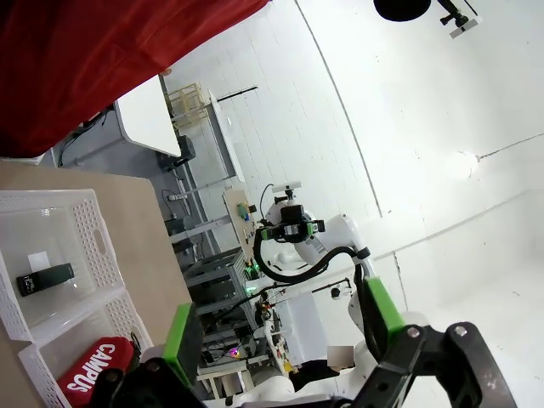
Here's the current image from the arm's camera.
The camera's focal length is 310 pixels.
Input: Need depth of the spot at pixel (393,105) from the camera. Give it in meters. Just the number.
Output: 3.780
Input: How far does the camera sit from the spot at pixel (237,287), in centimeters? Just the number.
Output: 255.0
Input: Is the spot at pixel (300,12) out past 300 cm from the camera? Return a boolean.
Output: True
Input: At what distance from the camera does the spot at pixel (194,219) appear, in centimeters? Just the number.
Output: 374.0
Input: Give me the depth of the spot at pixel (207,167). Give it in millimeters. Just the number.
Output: 4042
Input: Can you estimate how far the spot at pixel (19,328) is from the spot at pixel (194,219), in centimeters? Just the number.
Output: 350.9
